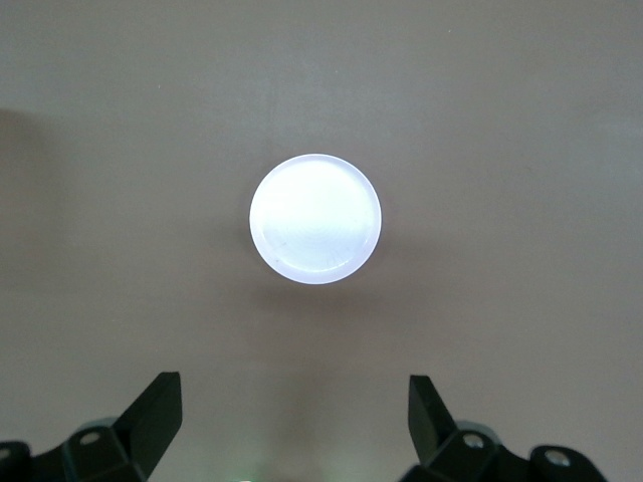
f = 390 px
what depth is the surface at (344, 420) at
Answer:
24.9 inches.
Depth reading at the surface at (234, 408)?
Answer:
24.6 inches.
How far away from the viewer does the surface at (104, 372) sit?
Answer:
23.9 inches.
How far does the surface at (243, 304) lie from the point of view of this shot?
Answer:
23.2 inches.
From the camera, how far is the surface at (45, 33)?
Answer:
20.0 inches.
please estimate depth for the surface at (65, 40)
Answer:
20.1 inches.
